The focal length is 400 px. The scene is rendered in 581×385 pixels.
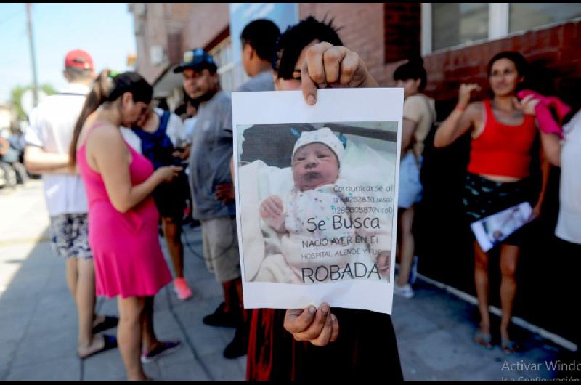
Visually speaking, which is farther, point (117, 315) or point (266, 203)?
point (117, 315)

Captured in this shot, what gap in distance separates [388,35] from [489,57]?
3.68 ft

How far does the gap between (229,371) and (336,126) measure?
7.11 ft

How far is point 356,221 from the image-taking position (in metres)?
0.90

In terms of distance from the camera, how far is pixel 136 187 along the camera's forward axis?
6.61 ft

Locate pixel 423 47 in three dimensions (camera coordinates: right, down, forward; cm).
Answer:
(125, -136, 375)

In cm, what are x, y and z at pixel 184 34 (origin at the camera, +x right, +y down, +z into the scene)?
(-342, -512, 1295)

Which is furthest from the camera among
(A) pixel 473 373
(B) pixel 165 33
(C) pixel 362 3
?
(B) pixel 165 33

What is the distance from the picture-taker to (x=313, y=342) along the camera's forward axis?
979mm

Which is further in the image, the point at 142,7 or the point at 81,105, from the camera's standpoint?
the point at 142,7

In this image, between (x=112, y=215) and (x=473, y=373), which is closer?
(x=112, y=215)

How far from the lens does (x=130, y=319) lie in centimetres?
213

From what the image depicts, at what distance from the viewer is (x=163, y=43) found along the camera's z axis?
13656 mm

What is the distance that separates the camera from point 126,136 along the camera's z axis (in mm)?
3127

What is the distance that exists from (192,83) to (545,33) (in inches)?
88.7

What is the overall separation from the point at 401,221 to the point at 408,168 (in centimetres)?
48

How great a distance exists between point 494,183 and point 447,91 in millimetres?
1028

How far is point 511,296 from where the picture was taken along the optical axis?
99.5 inches

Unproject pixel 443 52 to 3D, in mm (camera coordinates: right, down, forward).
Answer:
(1212, -1109, 3170)

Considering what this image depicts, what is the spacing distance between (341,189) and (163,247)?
195 inches

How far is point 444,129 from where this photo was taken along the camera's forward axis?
2.49m

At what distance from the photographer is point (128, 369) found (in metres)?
2.24

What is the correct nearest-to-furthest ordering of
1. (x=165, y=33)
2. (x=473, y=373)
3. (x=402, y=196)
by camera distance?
(x=473, y=373) → (x=402, y=196) → (x=165, y=33)
